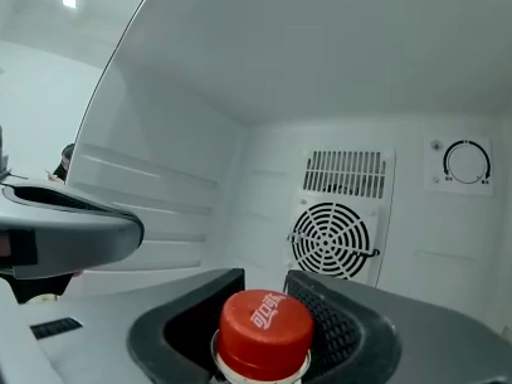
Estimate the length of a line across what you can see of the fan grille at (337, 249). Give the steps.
Physical size ~ 8.3 cm
Edge pixels: (302, 213), (358, 271)
Size in the image = sqrt((358 - 302)**2 + (271 - 213)**2) = 81 px
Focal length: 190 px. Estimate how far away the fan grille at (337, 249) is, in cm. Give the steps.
Depth = focal length * physical size / size in the image = 190 * 8.3 / 81 = 19.5 cm
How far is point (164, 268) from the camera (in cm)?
22.4
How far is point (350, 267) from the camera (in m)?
0.164
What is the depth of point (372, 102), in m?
0.159
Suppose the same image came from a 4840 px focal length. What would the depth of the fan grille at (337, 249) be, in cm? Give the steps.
Depth = focal length * physical size / size in the image = 4840 * 8.3 / 81 = 496.0 cm
